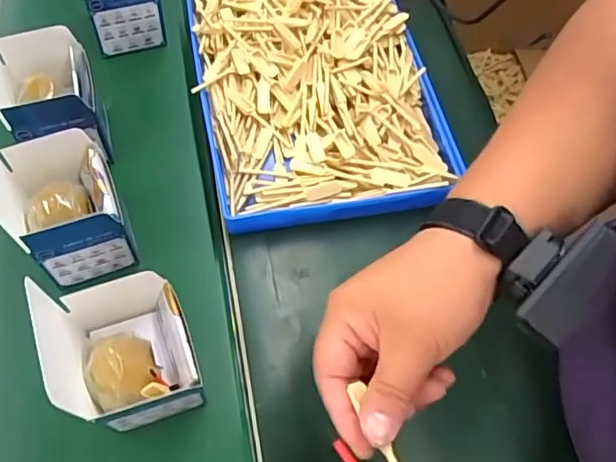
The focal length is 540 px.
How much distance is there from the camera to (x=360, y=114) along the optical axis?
0.55 metres

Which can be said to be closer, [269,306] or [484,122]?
[269,306]

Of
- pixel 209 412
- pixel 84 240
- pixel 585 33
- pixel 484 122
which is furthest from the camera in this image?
pixel 484 122

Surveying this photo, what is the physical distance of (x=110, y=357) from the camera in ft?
1.25

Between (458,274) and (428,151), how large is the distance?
24.9 cm

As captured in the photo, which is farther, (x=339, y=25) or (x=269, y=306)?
(x=339, y=25)

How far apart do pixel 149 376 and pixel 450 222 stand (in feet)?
0.77

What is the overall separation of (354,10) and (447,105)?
14.5 cm

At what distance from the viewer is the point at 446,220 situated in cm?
34.6

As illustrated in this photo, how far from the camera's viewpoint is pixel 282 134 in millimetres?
565

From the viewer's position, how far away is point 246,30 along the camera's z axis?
1.884ft

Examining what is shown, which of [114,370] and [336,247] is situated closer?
[114,370]

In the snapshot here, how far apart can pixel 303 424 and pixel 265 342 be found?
0.07m

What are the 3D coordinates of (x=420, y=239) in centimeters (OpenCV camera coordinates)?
(6.6, 0.4, 35.3)

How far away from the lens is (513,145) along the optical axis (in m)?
0.35

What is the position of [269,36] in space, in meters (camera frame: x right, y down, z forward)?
(-0.042, -0.207, 0.567)

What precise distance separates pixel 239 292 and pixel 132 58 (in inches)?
12.64

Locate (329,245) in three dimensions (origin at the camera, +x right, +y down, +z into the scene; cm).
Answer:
(1.8, 1.3, 54.2)

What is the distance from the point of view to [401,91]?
1.826 feet

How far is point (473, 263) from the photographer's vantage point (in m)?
0.33

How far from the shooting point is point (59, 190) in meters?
0.43

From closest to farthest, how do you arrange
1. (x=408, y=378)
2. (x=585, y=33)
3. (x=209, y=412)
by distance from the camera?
(x=408, y=378), (x=585, y=33), (x=209, y=412)

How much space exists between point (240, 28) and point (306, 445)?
41.4 centimetres
